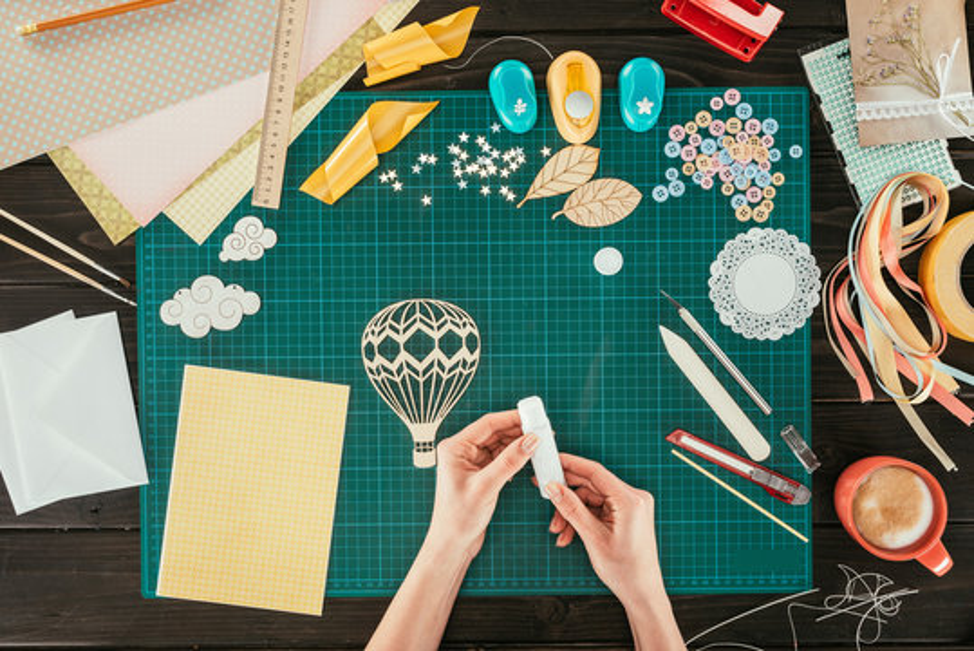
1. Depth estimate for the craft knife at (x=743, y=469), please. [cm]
67.9 cm
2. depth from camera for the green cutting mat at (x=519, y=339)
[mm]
684 mm
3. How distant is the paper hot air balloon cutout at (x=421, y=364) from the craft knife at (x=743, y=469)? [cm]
30.2 cm
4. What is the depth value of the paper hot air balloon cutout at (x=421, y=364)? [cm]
68.2 cm
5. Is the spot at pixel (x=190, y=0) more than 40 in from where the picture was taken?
no
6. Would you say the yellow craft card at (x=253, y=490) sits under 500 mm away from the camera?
no
